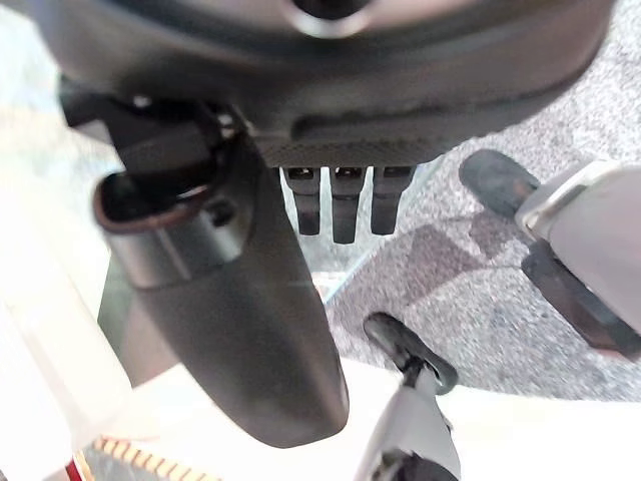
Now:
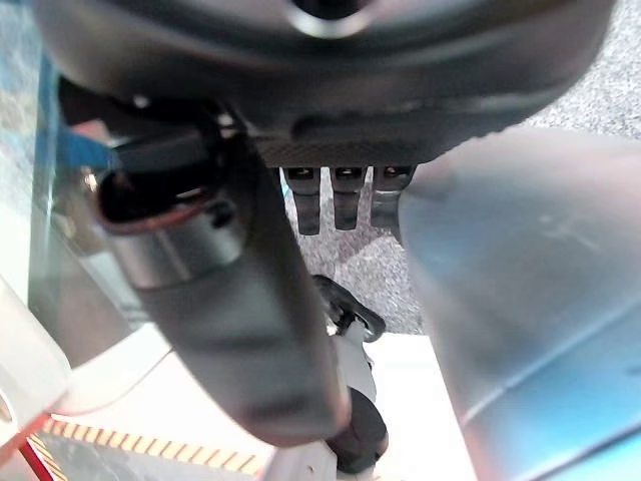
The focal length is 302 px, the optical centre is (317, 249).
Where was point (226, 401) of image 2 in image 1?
on the gripper
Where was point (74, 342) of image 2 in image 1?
[136, 361]
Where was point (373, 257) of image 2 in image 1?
[447, 296]
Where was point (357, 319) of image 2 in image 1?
[425, 366]
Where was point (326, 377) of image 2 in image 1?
on the gripper
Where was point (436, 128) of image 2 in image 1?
on the gripper
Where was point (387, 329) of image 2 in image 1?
[460, 381]
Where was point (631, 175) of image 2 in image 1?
out of view
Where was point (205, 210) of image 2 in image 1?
on the gripper
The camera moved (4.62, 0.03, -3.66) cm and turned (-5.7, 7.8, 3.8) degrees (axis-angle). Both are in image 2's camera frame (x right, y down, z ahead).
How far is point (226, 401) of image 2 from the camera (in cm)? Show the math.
In image 1: it moves with the camera, so can't triangulate
Depth by eye ≈ 7.8 cm
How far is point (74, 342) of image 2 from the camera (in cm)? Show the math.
In image 1: (136, 361)
Lens distortion: small
Without the rotation = (136, 361) rotated by (5.7, -7.8, -3.8) degrees = (90, 350)
Shift in x = 90 - 74 = 16 px
Pixels from centre = 90 - 317 = -227 px
Depth = (focal length * move right - pixels from centre * move ahead) / shift = (302 * 4.62 - (-227) * (-3.66)) / 16 = (1395.24 - 830.82) / 16 = 564.42 / 16 = 35.3 cm
